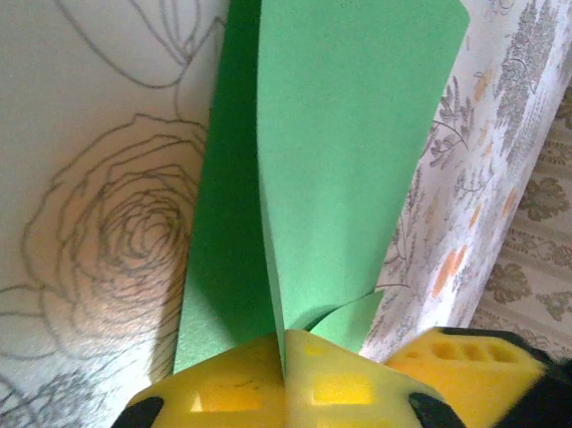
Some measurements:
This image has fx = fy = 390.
(1) How much further from the camera does point (x=397, y=228) appear to be than point (x=383, y=16)? [cm] Round it. Just the number.
Solution: 7
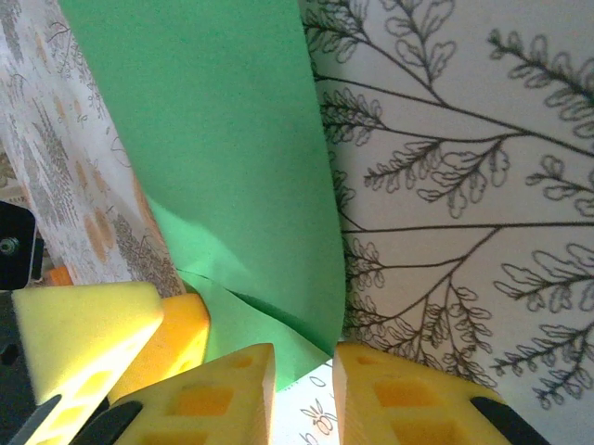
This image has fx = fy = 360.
(2) How much further from the camera does point (x=270, y=292) appear to be than point (x=344, y=368)? [cm] Round it. Just the number.
Solution: 3
